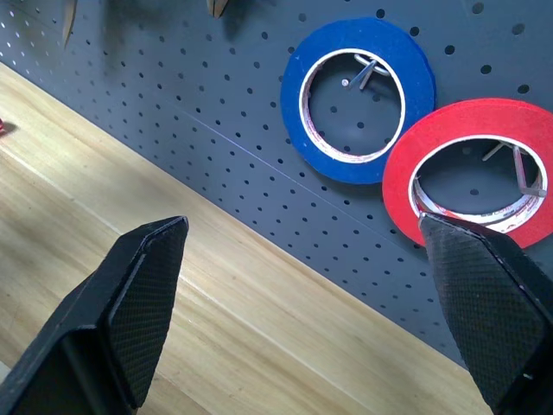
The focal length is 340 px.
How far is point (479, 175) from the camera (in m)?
0.21
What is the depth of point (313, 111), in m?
0.26
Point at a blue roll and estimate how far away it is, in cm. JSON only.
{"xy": [369, 38], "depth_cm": 19.4}
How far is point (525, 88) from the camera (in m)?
0.18
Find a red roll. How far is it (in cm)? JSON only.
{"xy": [521, 124], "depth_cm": 17.0}
